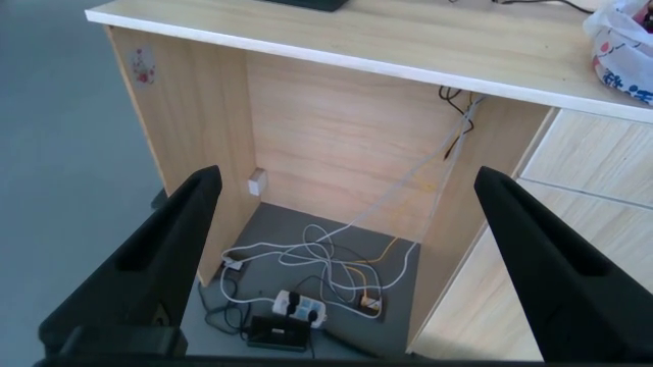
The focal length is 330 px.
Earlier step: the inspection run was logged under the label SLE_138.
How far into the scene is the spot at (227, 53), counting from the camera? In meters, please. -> 0.962
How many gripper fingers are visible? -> Two fingers
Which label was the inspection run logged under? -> The inspection run was logged under SLE_138.
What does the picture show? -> A robot's black gripper fingers frame a light wooden desk with tangled cables and electrical gear on the grey floor beneath it.
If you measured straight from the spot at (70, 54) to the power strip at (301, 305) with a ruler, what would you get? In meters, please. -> 2.548
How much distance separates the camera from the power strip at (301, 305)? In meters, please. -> 1.221
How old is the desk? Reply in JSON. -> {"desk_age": null, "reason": "can't tell from the photo"}
